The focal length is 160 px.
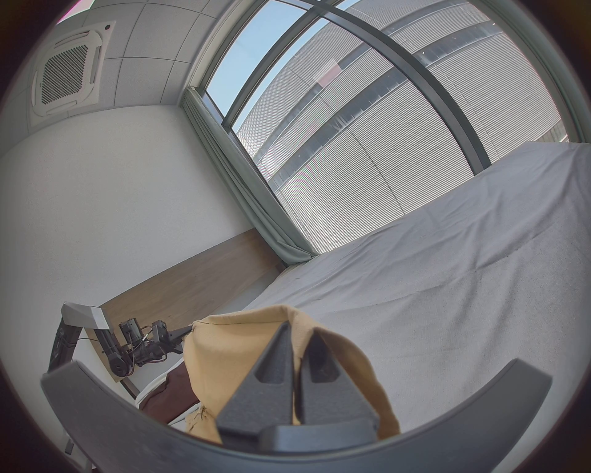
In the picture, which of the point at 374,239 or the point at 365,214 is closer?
the point at 374,239

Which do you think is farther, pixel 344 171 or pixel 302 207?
pixel 302 207

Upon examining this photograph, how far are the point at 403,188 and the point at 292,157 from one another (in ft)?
2.722

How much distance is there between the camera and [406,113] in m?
0.675

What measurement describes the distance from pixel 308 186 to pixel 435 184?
86.7cm

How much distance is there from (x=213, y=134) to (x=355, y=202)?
145.6 cm

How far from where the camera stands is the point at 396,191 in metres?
0.874

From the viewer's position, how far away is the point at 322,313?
0.437 meters

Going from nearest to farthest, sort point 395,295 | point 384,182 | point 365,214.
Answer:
1. point 395,295
2. point 384,182
3. point 365,214

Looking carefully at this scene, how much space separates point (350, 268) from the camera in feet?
2.049

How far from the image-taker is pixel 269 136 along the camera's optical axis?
1214 mm

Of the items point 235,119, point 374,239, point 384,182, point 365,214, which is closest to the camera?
point 374,239

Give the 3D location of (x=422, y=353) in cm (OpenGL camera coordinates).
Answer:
(18.4, -16.8, -15.6)

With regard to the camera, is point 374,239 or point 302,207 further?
point 302,207

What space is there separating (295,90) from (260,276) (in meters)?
1.494

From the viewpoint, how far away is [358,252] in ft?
2.434

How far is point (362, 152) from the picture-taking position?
2.957ft

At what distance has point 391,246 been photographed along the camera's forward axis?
55.8cm

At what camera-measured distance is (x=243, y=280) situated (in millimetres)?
1138

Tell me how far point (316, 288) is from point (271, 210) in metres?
0.807

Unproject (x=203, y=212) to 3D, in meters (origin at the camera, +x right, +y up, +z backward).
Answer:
(-0.747, 0.196, -1.187)

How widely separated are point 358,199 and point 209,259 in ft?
3.662

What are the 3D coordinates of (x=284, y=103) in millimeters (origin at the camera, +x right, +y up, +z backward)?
(-82, 1062, -1044)
